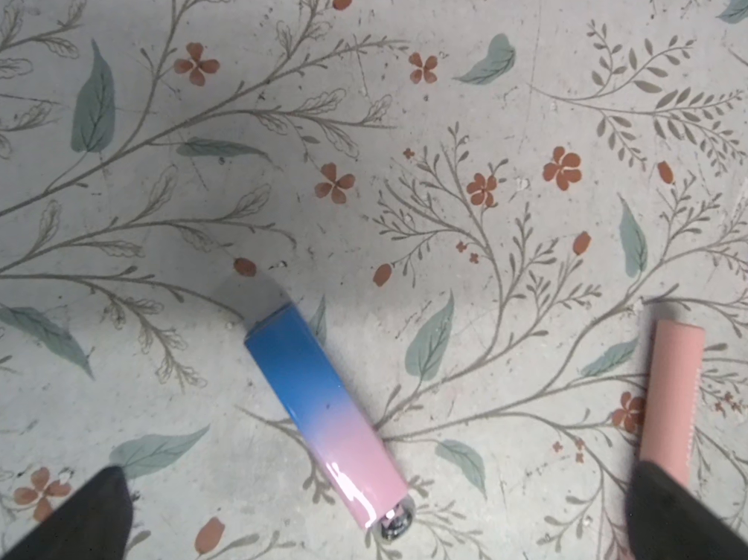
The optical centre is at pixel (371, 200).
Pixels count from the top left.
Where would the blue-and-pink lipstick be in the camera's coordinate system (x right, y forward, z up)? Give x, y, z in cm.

(-1.5, 15.7, -6.2)

